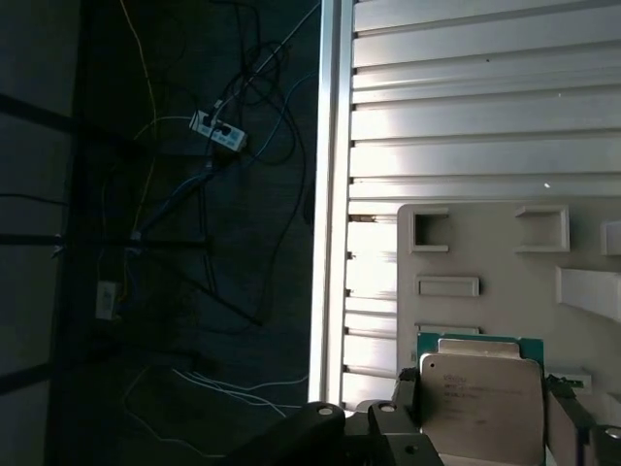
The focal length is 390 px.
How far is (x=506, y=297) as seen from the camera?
345mm

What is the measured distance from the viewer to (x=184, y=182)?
141.5cm

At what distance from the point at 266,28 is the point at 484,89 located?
1168mm

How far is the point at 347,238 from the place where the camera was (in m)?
0.40

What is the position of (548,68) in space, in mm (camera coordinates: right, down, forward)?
(218, -156, 346)

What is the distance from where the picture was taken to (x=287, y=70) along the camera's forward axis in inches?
50.77

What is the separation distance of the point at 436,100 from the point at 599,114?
13.9 centimetres

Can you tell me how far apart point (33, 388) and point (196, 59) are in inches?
56.00

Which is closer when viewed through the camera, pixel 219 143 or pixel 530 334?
pixel 530 334

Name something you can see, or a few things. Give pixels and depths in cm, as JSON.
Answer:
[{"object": "cpu", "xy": [480, 404], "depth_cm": 13.7}]

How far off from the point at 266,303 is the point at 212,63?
88.2 centimetres

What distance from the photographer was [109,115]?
1539 mm

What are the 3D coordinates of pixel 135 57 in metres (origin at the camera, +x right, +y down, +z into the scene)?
(-0.686, -0.723, 1.508)

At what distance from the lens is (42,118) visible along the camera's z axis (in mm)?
1220

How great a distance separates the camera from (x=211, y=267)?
1366 mm

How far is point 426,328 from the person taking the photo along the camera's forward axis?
36.1 cm

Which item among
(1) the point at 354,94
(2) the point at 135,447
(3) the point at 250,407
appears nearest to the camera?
(1) the point at 354,94

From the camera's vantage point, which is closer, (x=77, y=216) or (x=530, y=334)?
(x=530, y=334)
